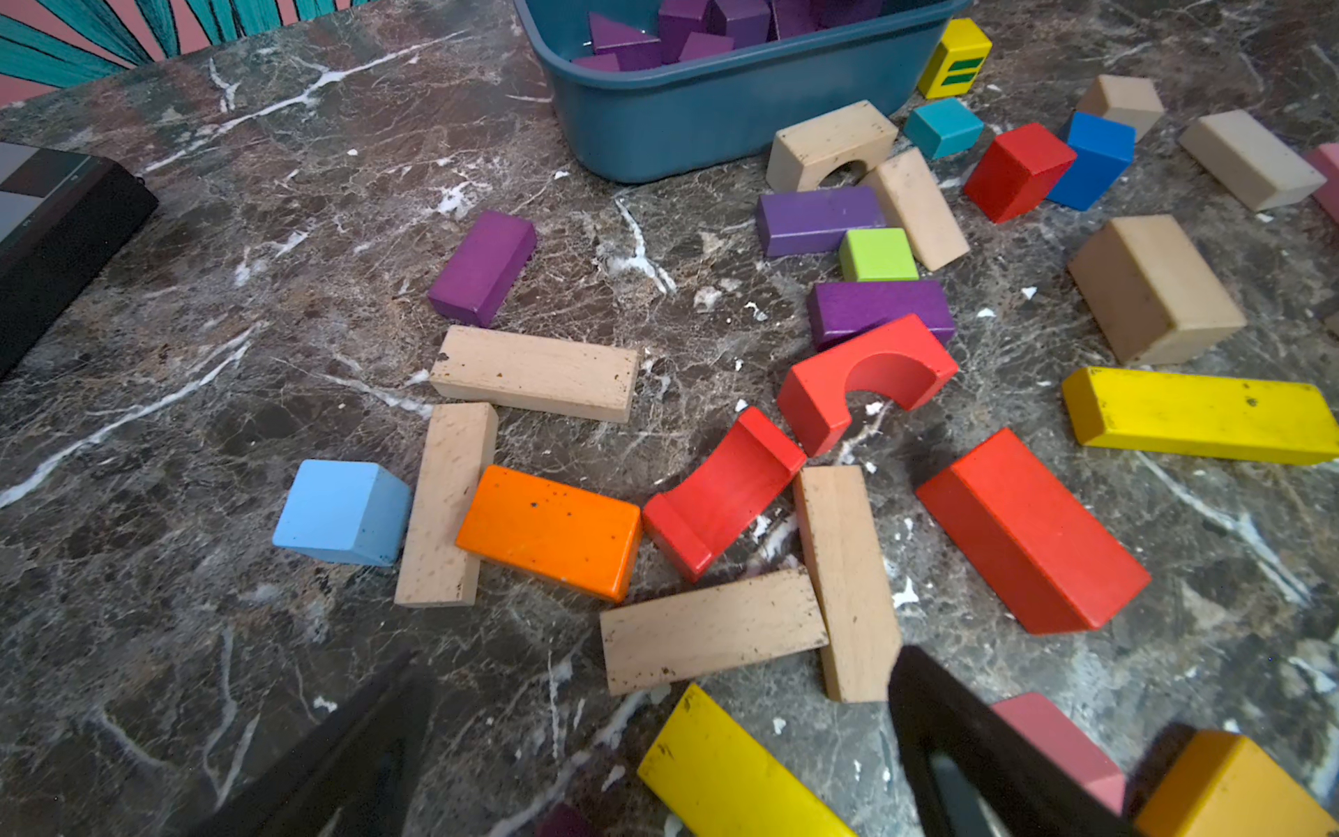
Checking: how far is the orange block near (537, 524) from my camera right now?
16.2 centimeters
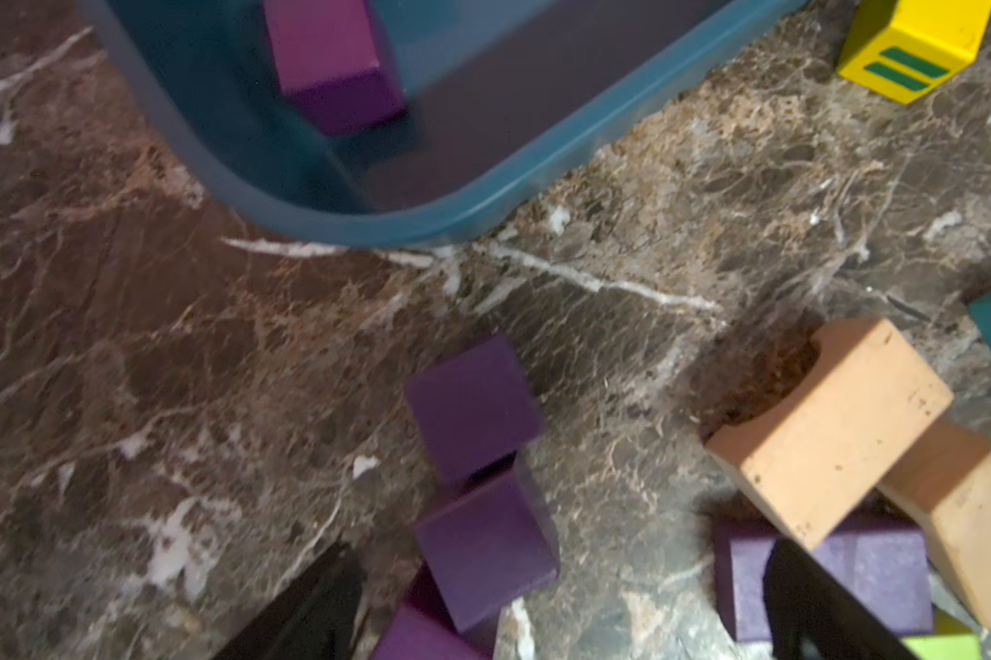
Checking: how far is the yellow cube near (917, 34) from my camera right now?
14.5 centimeters
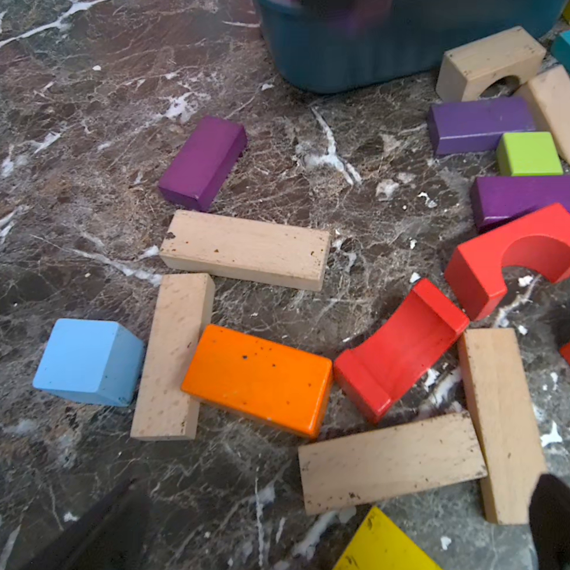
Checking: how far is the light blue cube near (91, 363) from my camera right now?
16.8 centimeters
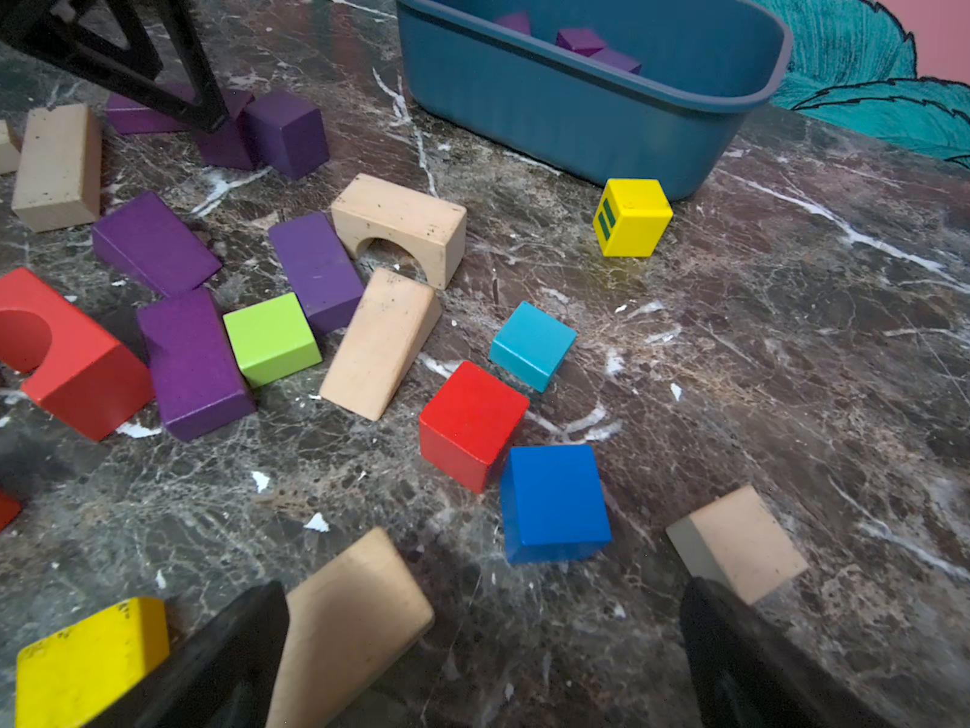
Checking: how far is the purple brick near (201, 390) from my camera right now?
15.6 centimeters
